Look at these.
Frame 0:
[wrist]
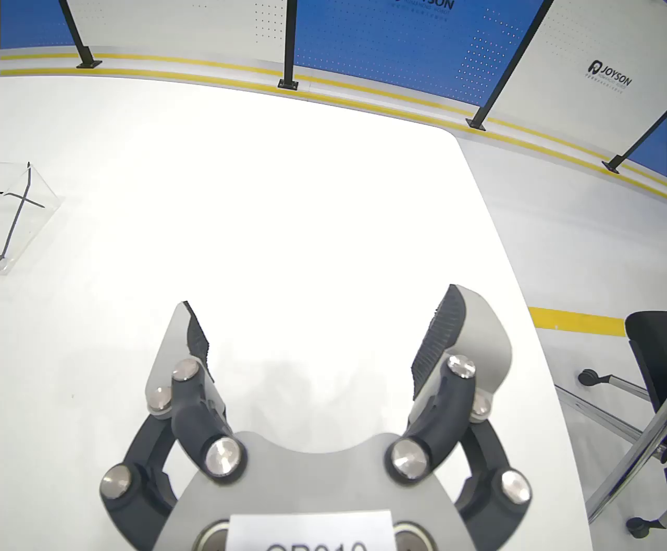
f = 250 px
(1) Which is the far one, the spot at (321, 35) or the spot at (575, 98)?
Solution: The spot at (575, 98).
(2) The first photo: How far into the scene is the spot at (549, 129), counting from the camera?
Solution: The spot at (549, 129) sits about 2.1 m away.
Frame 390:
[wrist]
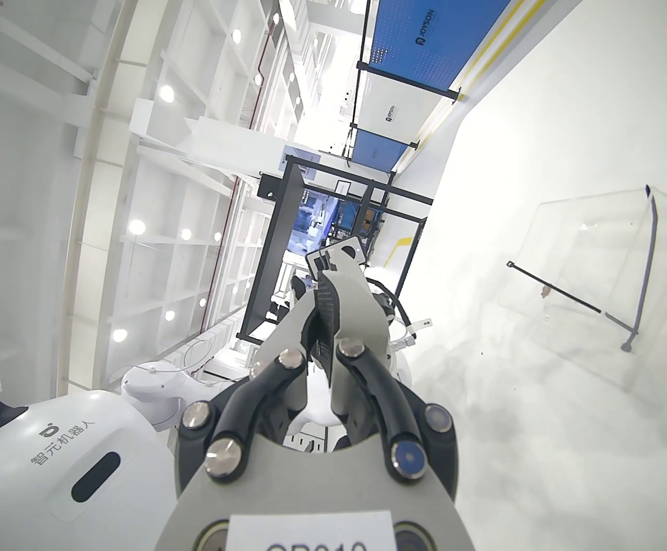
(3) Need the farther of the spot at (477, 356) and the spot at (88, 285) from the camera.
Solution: It would be the spot at (88, 285).
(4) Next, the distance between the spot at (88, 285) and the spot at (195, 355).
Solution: I'd say 1.6 m.
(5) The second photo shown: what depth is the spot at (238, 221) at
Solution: Looks like 3.5 m.
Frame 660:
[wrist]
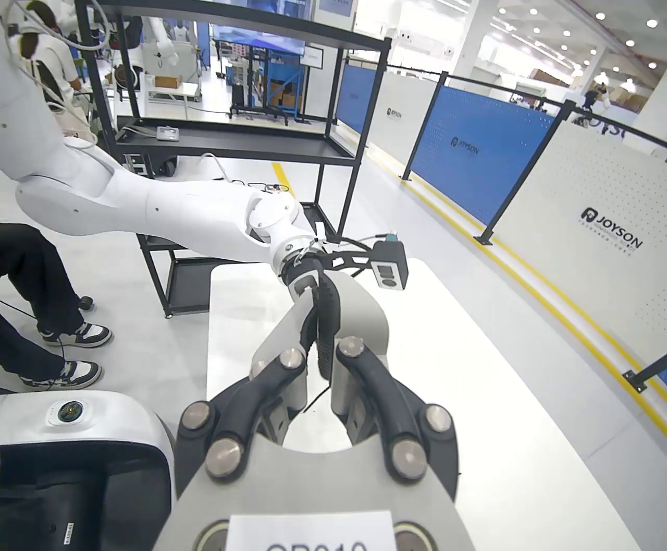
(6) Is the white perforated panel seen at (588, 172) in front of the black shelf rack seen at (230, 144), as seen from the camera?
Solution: no
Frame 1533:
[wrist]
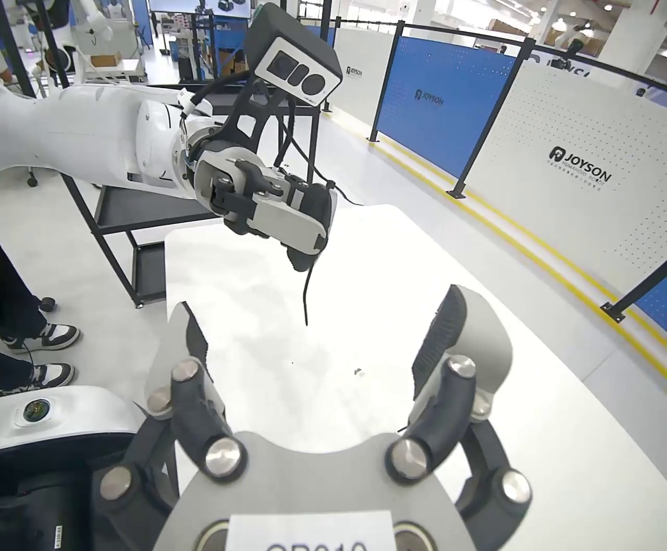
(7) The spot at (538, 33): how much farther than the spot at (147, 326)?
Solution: 2.3 m.
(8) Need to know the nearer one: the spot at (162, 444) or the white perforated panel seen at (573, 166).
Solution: I'd say the spot at (162, 444).
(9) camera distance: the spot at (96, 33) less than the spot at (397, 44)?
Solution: yes
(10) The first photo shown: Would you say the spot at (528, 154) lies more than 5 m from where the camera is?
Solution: no
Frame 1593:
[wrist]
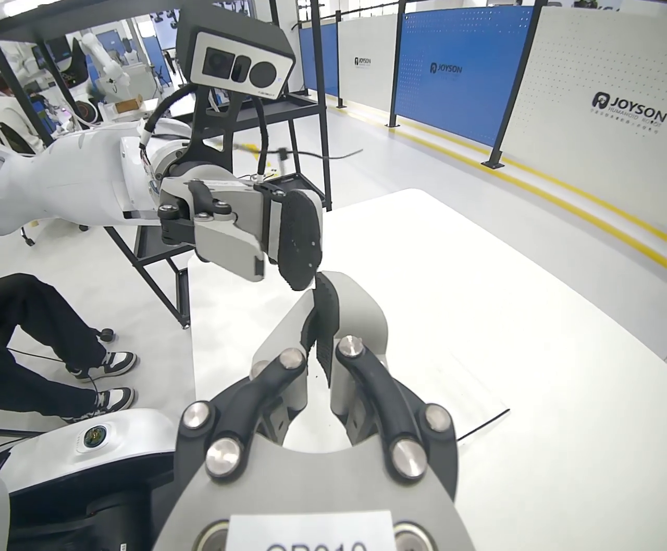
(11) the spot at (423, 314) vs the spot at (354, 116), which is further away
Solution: It's the spot at (354, 116).
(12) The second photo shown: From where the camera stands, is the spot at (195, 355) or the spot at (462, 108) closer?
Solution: the spot at (462, 108)
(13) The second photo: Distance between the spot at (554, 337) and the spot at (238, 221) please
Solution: Around 3.6 m.
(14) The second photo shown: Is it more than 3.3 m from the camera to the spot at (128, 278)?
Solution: no
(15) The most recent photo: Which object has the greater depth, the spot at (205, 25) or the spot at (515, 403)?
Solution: My answer is the spot at (515, 403).
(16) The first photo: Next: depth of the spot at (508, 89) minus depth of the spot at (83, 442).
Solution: By about 1.7 m.
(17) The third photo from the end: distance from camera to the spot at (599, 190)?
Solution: I'd estimate 1.1 m.
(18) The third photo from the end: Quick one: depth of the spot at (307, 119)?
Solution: It's 2.2 m away.
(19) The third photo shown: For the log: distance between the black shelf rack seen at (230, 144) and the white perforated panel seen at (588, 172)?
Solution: Around 1.6 m.
